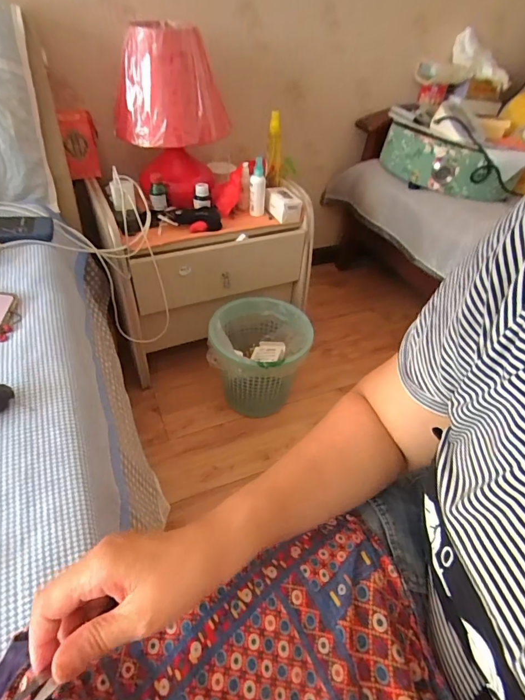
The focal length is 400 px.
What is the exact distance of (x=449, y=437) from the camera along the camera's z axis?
298 millimetres

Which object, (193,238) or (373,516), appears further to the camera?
(193,238)

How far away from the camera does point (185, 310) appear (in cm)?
100.7

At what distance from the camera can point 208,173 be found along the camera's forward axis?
104.7cm

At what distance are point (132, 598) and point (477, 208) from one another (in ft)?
3.837

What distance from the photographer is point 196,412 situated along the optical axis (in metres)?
1.065

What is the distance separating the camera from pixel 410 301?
1.433 metres

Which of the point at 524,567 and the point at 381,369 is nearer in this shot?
the point at 524,567

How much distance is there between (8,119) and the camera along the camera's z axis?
74.8 cm

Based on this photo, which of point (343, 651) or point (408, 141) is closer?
point (343, 651)

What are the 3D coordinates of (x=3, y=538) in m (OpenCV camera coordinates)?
(-0.225, 0.164, 0.345)

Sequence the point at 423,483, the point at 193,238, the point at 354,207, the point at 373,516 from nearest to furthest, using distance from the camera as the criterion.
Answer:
the point at 373,516
the point at 423,483
the point at 193,238
the point at 354,207

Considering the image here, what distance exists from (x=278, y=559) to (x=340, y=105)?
1.374m

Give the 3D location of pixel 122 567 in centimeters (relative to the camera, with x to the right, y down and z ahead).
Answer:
(-8.8, 13.6, 24.9)

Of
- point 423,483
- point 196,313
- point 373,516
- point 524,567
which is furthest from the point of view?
point 196,313

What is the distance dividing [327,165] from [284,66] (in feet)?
1.103

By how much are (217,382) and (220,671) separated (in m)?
0.843

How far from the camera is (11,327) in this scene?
53.3 centimetres

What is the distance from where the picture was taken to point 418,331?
0.335 m

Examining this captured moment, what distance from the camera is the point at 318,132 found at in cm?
131.2

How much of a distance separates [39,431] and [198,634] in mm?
261

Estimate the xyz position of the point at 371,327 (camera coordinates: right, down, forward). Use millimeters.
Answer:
(372, -78, 1375)

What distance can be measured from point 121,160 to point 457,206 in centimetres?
91.1
